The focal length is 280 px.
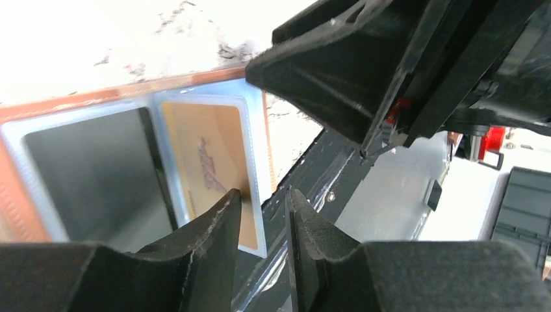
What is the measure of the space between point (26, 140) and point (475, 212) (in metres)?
2.752

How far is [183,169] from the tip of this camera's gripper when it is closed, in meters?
0.058

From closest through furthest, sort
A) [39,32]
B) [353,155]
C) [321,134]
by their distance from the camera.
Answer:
[39,32] < [321,134] < [353,155]

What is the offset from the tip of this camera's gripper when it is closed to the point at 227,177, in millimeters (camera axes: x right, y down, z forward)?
(-21, -9, 7)

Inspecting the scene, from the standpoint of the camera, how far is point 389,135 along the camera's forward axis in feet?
0.467

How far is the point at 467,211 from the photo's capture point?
226.9 centimetres

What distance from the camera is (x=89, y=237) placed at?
0.488 feet

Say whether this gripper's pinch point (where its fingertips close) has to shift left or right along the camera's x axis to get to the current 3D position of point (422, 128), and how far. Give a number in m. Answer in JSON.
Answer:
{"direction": "right", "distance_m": 0.073}

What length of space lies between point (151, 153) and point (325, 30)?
0.380ft

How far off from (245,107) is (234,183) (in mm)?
44

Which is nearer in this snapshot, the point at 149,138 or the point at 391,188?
the point at 149,138

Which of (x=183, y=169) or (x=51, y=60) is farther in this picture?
(x=183, y=169)

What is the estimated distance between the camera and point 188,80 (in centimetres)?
17.0

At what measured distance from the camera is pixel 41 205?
0.428ft

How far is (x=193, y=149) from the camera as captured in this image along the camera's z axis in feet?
0.532

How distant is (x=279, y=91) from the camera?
0.164 meters

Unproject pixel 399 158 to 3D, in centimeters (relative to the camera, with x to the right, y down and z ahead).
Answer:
(21.7, -0.1, 50.2)

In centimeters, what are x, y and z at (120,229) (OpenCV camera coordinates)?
(-9.0, 4.0, 16.0)

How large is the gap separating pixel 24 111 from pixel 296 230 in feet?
0.410

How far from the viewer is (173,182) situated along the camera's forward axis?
0.585 feet

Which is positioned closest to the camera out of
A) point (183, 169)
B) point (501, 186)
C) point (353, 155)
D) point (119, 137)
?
point (119, 137)

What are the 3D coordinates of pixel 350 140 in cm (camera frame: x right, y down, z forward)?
(3.8, -1.0, 14.8)

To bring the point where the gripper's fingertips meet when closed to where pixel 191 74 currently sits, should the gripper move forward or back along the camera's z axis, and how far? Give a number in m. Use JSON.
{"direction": "forward", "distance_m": 0.023}

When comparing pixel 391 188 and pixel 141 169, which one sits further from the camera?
pixel 391 188

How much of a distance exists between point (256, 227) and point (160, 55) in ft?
0.363

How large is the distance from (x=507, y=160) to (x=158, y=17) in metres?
2.945

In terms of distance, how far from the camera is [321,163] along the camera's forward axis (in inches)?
12.08
